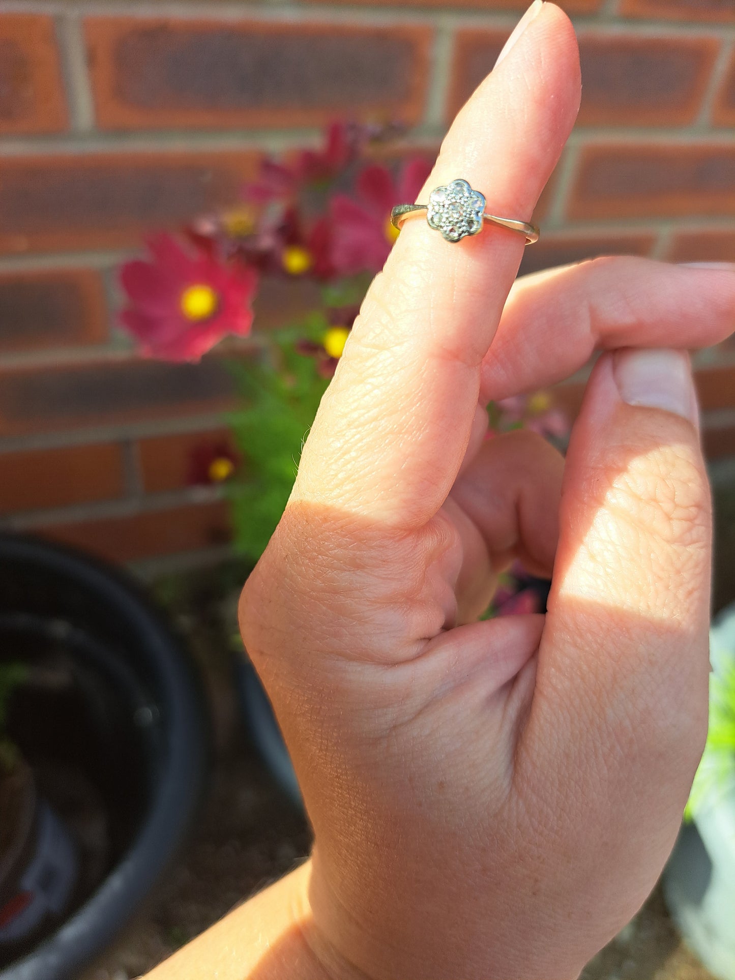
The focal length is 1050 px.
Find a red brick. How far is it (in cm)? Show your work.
Position in the image: (253, 73)
Edge pixels: (91, 70), (427, 73)
Span in pixels = √((427 - 91)² + (73 - 70)²) = 336 px
True span ≈ 21.3 cm
Depth = focal length · true span / span in pixels = 1050 · 21.3 / 336 = 66.6 cm
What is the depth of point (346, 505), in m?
0.42
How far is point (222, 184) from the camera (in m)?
0.71
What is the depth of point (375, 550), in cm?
42.1
